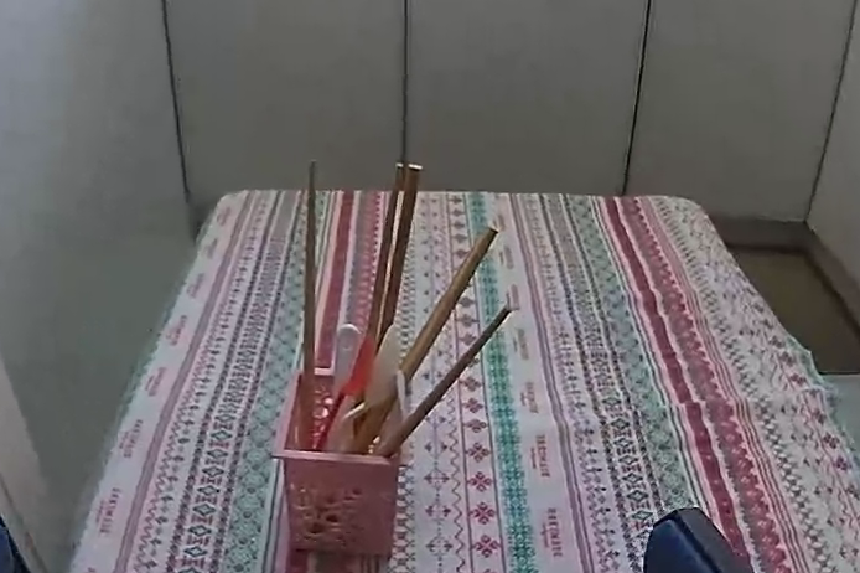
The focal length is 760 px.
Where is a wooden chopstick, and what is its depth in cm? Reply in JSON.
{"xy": [441, 314], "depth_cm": 45.5}
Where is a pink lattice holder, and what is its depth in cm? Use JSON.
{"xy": [338, 499], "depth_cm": 45.6}
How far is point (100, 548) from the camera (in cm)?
49.2
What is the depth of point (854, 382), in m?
1.052
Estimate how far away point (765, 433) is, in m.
0.554
